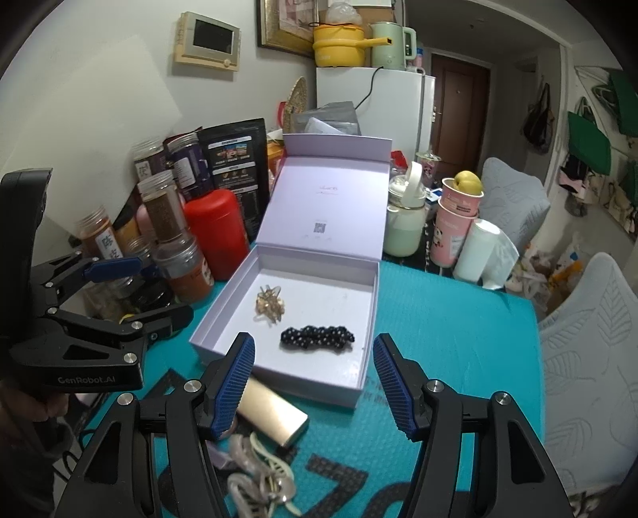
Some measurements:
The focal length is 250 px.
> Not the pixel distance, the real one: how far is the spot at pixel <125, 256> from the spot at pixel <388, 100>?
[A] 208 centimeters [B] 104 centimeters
B
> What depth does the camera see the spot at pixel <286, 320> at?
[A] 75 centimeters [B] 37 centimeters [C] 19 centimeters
B
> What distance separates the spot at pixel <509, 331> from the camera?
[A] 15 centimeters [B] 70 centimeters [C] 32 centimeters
C
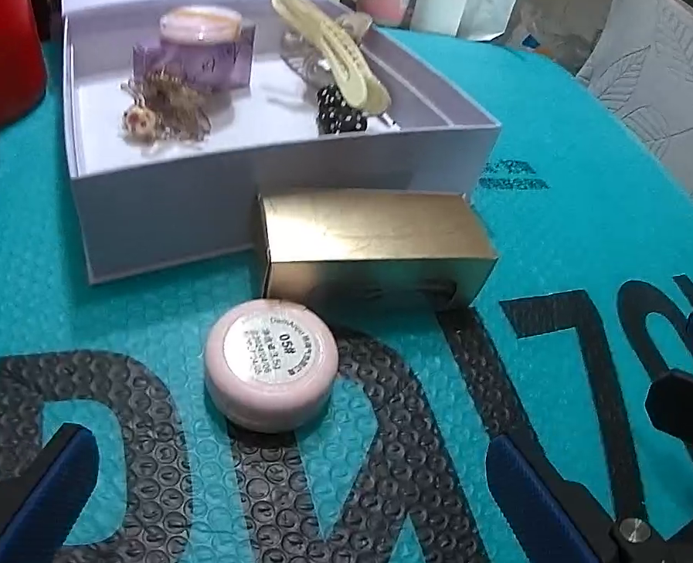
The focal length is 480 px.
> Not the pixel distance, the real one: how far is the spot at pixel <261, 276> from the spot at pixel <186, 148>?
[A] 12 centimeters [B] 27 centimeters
A
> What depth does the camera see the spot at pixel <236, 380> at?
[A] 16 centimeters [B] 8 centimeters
A
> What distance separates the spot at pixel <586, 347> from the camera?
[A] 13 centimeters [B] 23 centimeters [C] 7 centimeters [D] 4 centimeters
B
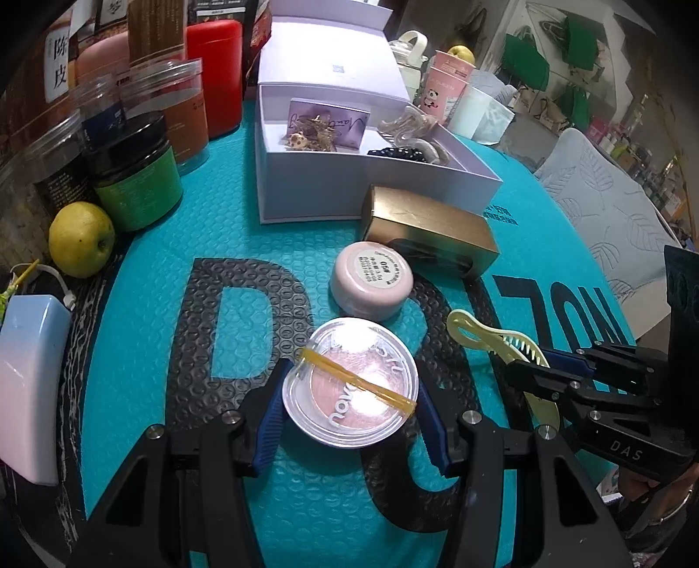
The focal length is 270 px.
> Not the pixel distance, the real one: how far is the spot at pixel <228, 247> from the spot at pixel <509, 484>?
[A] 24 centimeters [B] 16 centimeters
A
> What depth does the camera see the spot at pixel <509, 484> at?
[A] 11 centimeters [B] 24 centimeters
A
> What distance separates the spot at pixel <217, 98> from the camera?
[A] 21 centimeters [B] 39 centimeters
A
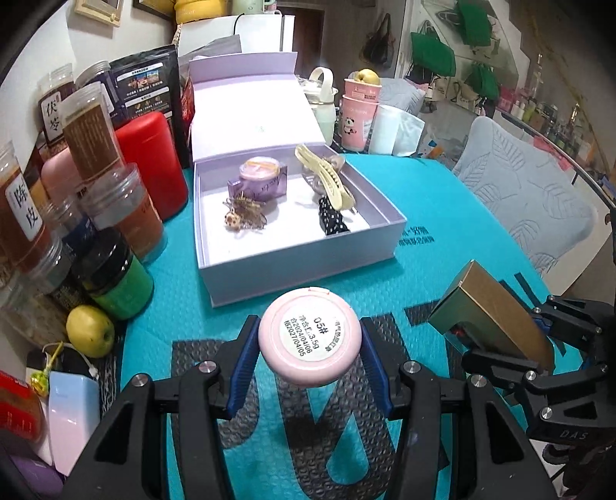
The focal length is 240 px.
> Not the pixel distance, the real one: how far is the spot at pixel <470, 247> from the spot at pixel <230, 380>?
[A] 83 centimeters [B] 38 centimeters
B
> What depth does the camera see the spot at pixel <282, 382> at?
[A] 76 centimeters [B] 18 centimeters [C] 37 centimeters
B
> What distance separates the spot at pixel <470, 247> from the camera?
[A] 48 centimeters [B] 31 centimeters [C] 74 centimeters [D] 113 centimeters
B
